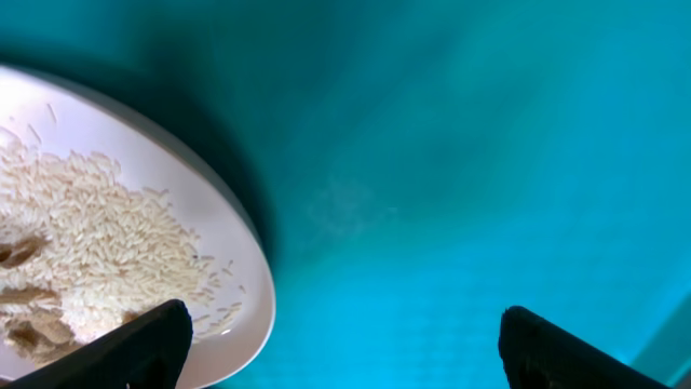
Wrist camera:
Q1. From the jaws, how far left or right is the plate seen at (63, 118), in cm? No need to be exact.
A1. 10 cm to the left

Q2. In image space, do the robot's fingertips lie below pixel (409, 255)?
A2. yes

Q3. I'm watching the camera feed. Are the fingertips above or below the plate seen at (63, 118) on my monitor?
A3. below

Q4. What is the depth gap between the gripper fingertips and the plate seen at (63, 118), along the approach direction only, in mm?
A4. 46 mm

